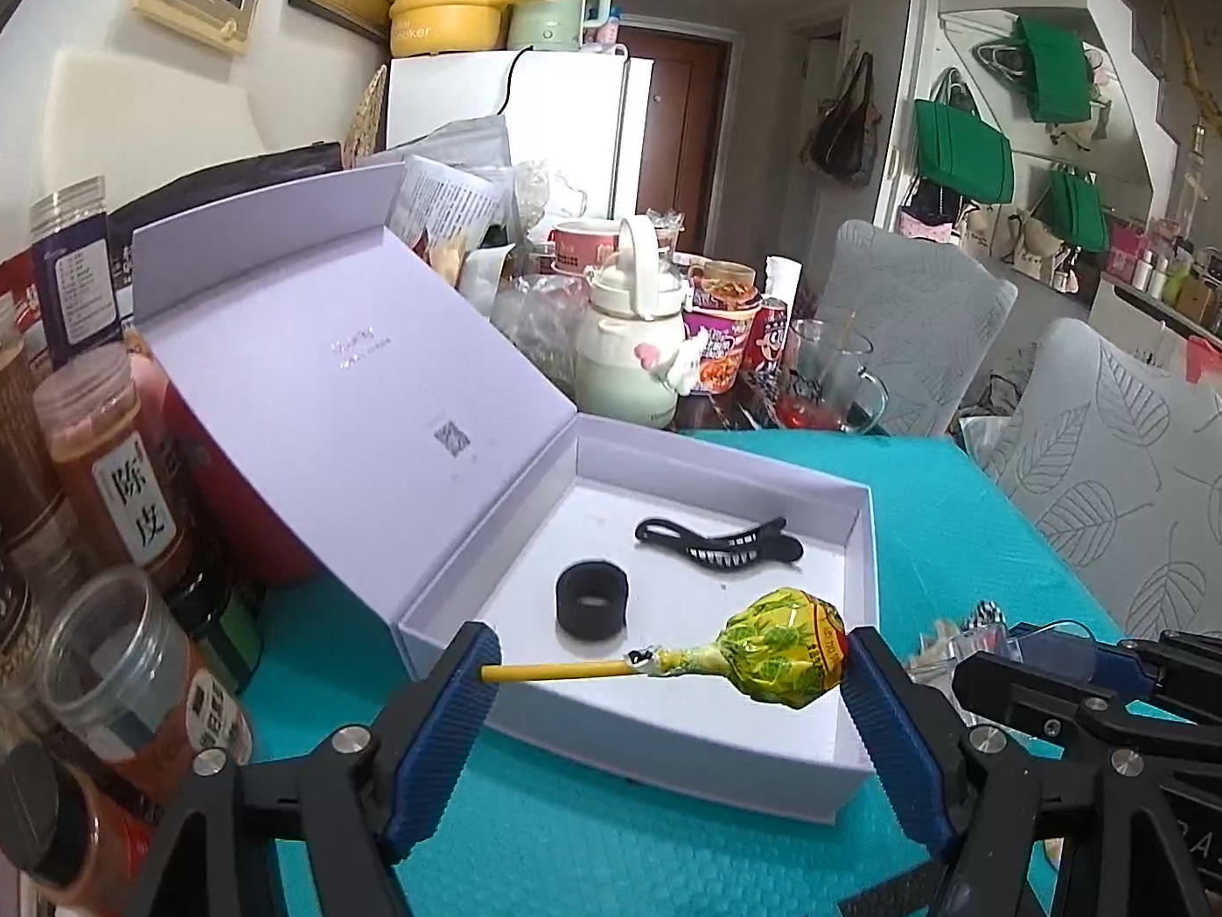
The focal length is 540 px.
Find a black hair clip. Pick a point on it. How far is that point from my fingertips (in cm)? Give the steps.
Where the fingertips would meet: pixel (662, 624), depth ≈ 13.1 cm
Black hair clip: pixel (719, 546), depth ≈ 34.4 cm
Forward = object depth − fingertip depth = 34.4 − 13.1 = 21.3 cm
Right of the fingertips ≈ 3.6 cm
Down from the fingertips ≈ 0.5 cm
Distance = √(forward² + right² + down²) = √(21.3² + 3.6² + 0.5²) = 21.6 cm
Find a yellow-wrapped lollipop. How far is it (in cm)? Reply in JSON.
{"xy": [785, 648], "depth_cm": 10.2}
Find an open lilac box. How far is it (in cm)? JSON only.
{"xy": [666, 747], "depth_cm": 20.6}
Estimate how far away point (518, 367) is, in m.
0.364
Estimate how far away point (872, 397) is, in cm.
47.5
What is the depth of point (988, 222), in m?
1.723
